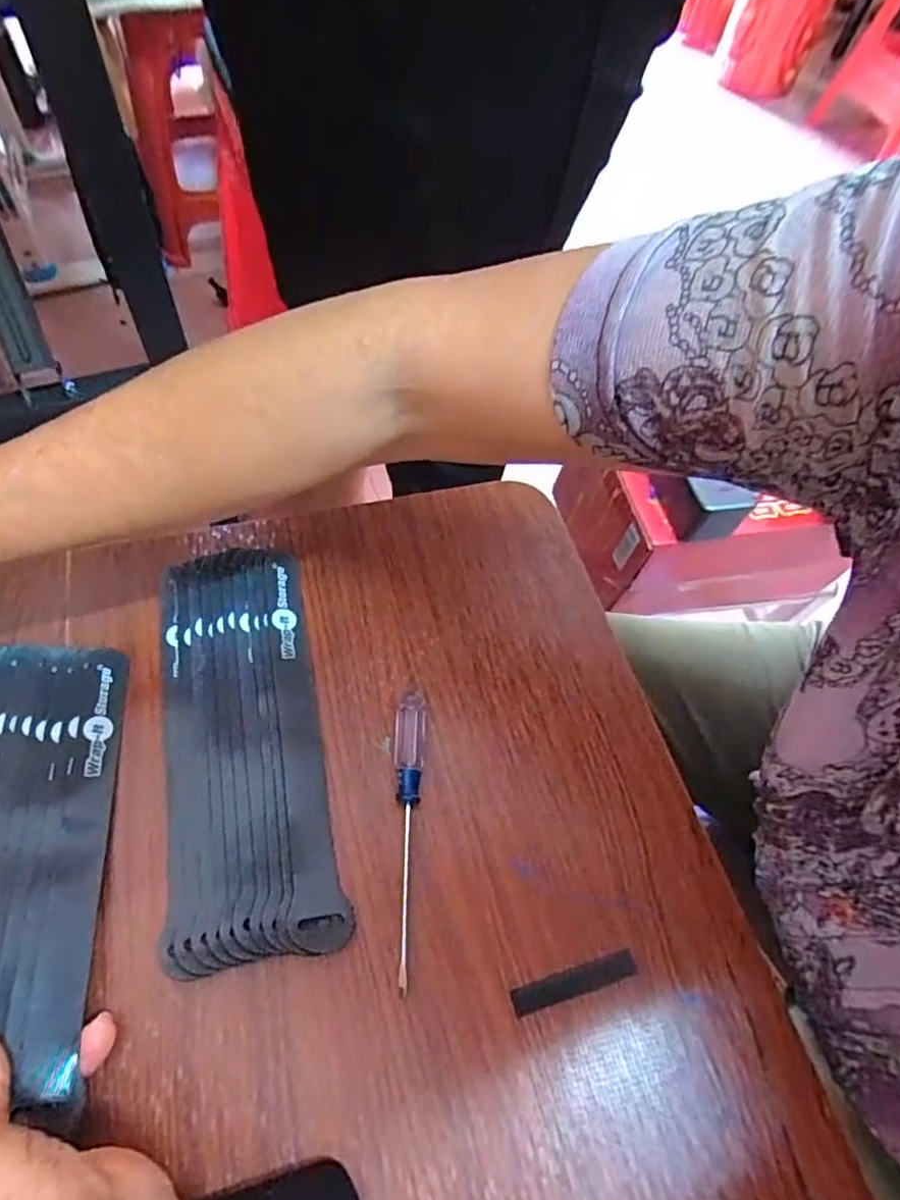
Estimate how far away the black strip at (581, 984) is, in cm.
24.8
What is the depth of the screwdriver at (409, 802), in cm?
27.3
